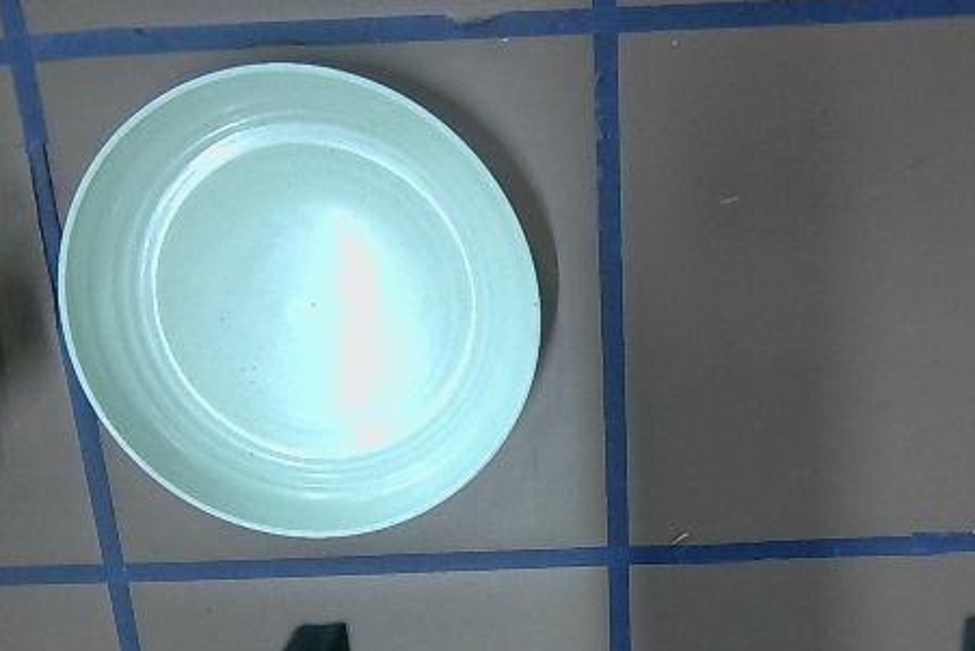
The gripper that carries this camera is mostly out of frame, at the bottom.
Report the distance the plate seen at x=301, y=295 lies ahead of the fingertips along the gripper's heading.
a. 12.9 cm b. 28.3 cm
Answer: b. 28.3 cm
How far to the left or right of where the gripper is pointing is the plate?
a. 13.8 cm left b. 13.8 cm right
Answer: a. 13.8 cm left
